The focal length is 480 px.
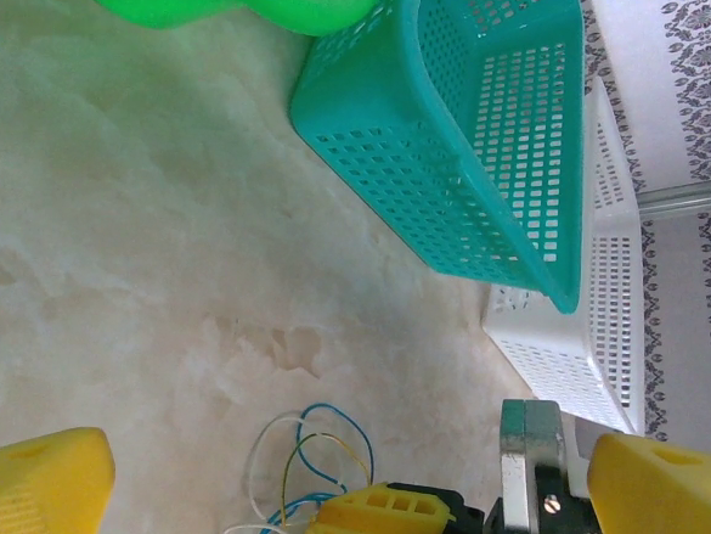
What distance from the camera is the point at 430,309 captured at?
392 mm

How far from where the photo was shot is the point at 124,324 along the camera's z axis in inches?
7.52

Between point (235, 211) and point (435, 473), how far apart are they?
260 millimetres

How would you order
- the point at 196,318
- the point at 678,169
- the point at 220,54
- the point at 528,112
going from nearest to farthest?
the point at 196,318
the point at 220,54
the point at 528,112
the point at 678,169

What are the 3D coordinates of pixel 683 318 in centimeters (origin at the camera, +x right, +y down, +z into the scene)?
(50.9, 7.9, 74.4)

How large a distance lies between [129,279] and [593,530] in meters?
0.198

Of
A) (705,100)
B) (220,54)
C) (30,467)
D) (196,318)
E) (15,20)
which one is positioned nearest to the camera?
(30,467)

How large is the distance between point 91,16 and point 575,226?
343 millimetres

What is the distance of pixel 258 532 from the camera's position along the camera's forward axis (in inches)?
9.08

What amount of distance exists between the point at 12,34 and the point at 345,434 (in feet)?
0.827

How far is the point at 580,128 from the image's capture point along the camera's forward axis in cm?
42.3

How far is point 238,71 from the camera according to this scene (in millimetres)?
256

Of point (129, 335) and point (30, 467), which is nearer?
point (30, 467)

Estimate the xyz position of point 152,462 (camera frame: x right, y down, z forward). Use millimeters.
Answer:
(-84, 81, 193)

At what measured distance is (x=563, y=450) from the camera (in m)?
0.168

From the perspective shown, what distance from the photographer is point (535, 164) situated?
42.0 cm

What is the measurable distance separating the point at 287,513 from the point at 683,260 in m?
0.789

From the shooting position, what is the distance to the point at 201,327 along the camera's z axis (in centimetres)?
22.0

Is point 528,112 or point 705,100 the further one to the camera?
point 705,100

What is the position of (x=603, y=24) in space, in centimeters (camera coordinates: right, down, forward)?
(29.1, -28.4, 56.9)

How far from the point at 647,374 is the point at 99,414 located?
794 millimetres

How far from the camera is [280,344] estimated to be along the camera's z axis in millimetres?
257
